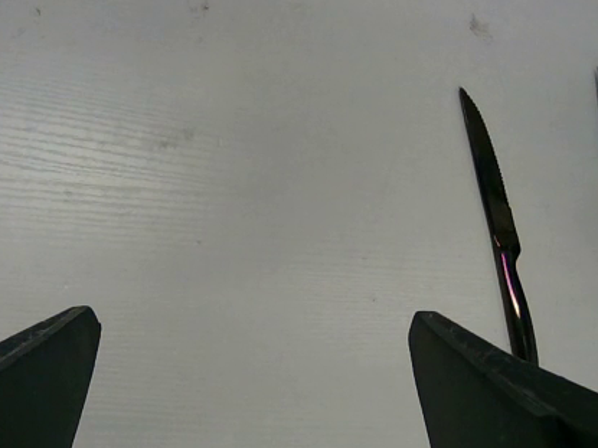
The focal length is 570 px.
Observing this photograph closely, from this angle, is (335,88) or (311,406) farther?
(335,88)

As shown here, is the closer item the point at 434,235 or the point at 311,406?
the point at 311,406

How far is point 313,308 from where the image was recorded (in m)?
0.333

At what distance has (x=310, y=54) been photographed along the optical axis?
36.2 cm

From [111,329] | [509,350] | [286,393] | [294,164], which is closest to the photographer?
[111,329]

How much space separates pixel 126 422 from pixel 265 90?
0.685ft

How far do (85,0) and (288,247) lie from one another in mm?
184

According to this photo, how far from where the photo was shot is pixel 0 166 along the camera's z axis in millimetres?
294

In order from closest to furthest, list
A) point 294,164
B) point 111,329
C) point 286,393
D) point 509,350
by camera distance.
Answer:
point 111,329 < point 286,393 < point 294,164 < point 509,350

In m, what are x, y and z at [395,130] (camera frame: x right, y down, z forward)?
(0.062, -0.060, 0.371)

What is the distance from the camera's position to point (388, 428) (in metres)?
0.335

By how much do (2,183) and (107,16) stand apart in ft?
0.373

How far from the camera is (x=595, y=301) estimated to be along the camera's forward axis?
0.398 m

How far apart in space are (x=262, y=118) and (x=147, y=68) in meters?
0.073

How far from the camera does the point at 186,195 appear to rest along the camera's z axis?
1.056 ft

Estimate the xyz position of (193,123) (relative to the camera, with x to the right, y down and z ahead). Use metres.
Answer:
(-0.062, -0.059, 0.331)

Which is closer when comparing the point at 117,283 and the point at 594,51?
the point at 117,283

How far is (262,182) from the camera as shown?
337mm

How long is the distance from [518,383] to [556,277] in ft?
1.081

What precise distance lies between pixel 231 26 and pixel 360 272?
6.69 inches

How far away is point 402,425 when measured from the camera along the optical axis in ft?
1.109

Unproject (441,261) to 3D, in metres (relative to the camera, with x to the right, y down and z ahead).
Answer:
(0.091, 0.024, 0.365)

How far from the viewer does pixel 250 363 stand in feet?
1.037
